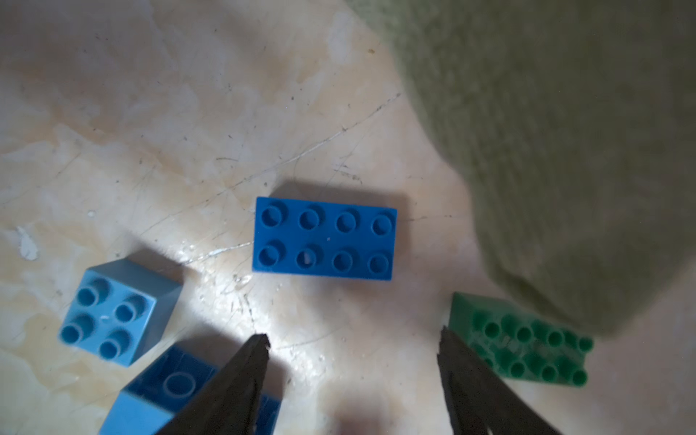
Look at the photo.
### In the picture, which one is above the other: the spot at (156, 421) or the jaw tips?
the jaw tips

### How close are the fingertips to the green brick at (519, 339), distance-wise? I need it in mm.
approx 86 mm

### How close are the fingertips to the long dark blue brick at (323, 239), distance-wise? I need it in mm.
approx 45 mm

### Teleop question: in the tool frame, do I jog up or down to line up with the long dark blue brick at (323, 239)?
up

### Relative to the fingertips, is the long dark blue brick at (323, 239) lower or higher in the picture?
higher

